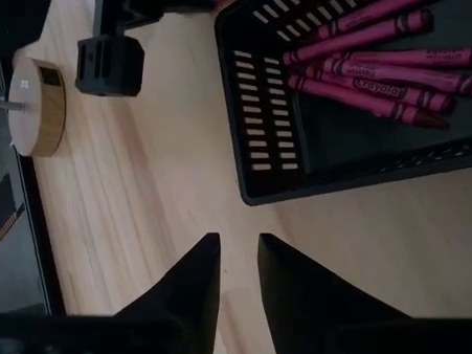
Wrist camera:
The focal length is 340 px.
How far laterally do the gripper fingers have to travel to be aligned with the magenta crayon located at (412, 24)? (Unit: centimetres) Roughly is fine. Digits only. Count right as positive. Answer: 9
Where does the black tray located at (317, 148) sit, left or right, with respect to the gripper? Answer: right
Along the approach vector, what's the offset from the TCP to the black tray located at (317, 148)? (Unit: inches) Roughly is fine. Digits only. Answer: 4
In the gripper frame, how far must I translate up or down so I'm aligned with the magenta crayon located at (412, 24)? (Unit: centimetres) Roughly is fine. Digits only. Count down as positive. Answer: -8
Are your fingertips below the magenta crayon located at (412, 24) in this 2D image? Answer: yes
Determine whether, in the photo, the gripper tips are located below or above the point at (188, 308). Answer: above
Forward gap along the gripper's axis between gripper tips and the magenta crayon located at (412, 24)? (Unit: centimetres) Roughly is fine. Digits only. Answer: 9
